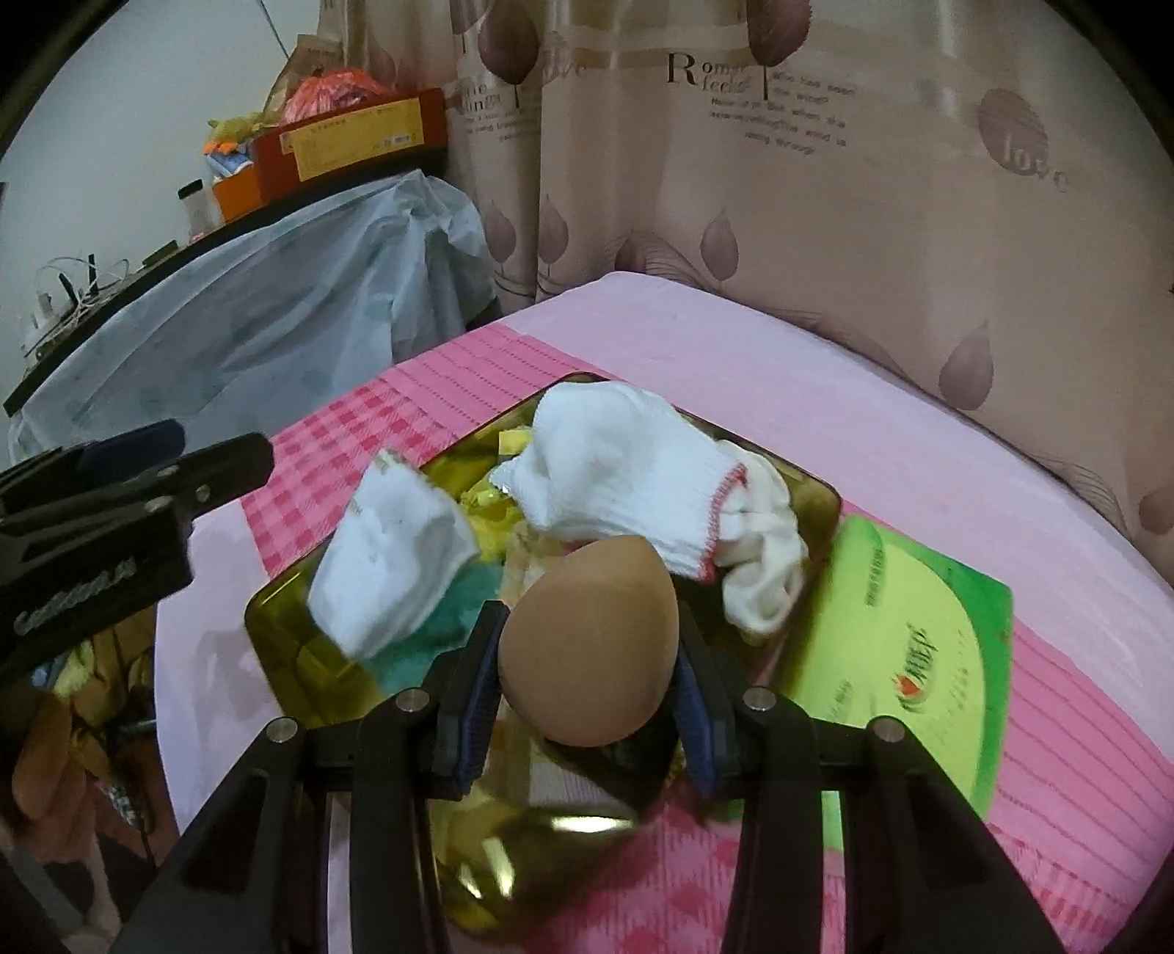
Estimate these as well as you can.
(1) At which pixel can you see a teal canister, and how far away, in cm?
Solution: There isn't a teal canister in this view.
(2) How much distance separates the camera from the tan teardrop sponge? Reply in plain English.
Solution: In this image, the depth of the tan teardrop sponge is roughly 8.7 cm.
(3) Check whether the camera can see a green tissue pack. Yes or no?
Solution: Yes
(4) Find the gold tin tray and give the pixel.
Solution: (283, 610)
